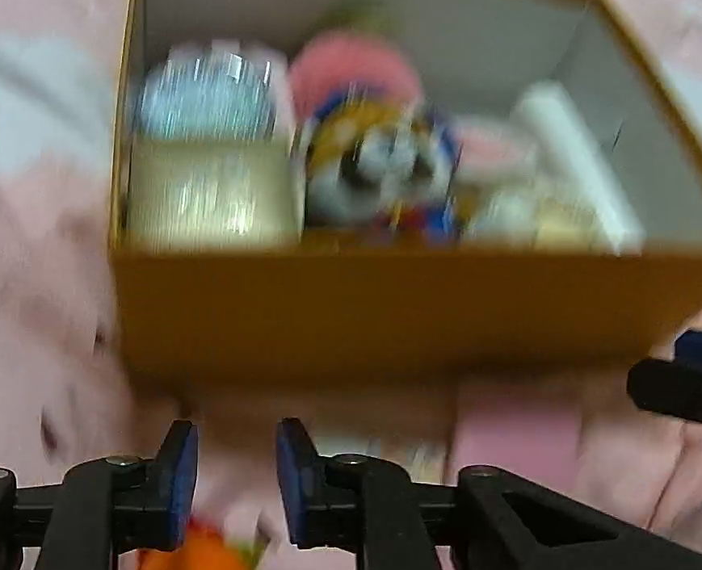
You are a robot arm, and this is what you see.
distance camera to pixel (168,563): 19 cm
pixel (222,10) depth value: 32 cm
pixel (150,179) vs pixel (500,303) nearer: Pixel (150,179)
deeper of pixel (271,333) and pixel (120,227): Pixel (271,333)
